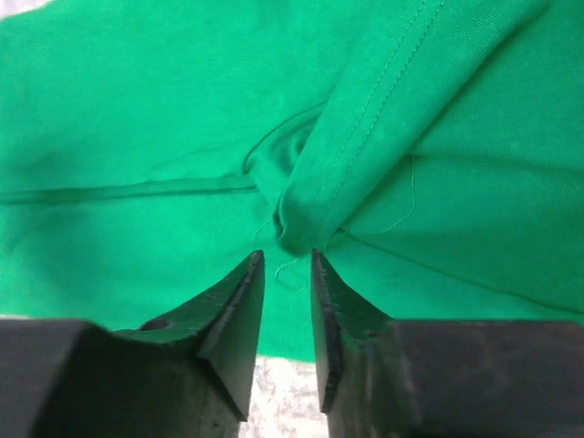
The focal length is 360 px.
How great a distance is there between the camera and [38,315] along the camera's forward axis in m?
0.321

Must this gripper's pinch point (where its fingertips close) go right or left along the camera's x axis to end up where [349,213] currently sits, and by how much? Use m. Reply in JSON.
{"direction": "right", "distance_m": 0.028}

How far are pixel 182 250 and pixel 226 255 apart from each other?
0.115ft

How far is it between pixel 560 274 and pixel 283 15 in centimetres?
16.0

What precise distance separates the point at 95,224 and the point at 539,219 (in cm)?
27.4

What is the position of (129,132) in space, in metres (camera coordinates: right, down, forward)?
(-0.107, -0.053, 0.224)

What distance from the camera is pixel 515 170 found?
0.141 meters

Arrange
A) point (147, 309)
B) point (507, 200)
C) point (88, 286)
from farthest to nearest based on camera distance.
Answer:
1. point (88, 286)
2. point (147, 309)
3. point (507, 200)

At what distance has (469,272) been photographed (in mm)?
156

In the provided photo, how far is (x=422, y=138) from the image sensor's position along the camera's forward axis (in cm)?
14.8

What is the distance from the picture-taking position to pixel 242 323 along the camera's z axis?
0.321ft

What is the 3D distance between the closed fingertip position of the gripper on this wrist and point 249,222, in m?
0.060

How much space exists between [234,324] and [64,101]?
23.9cm

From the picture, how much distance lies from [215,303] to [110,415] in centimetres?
5.3

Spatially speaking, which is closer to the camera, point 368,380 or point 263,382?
point 368,380

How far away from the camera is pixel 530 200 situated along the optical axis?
141 millimetres

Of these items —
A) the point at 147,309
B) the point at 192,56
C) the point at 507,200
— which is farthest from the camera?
the point at 147,309

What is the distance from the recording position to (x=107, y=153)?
0.781 feet

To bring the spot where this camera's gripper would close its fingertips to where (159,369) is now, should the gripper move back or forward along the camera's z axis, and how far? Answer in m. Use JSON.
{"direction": "back", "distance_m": 0.101}

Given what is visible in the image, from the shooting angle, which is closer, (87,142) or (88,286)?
(87,142)

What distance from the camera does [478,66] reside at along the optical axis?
129mm

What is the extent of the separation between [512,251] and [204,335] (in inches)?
5.18

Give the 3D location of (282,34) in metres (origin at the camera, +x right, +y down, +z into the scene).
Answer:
(-0.008, -0.084, 0.164)

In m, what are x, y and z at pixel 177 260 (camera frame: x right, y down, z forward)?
(-0.081, 0.029, 0.236)

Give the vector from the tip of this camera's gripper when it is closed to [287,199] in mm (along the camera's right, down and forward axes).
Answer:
(0, -26, 9)

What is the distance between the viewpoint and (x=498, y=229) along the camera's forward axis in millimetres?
148

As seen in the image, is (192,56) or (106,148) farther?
(106,148)
